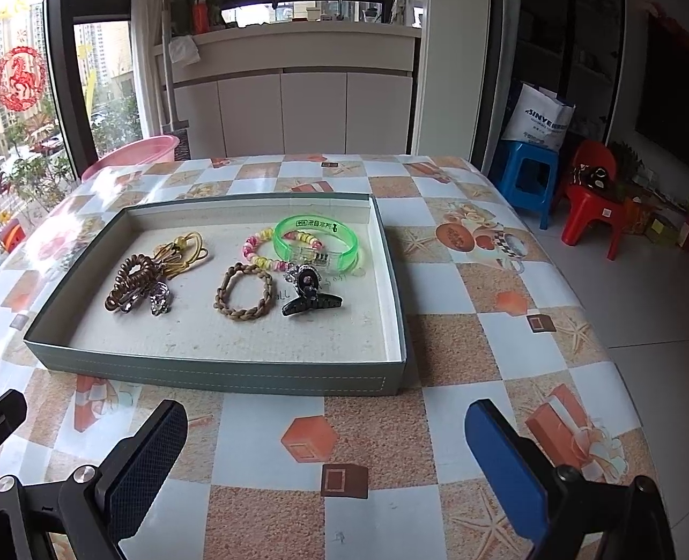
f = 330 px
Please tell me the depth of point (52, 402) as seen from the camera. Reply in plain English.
It's 165 millimetres away.
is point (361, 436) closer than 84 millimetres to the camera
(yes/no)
No
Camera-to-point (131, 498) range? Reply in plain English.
I'd say 58 millimetres.
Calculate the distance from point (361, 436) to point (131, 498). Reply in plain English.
Best guess: 141 millimetres.
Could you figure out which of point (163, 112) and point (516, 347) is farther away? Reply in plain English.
Looks like point (163, 112).
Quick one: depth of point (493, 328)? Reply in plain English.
Around 246 millimetres.
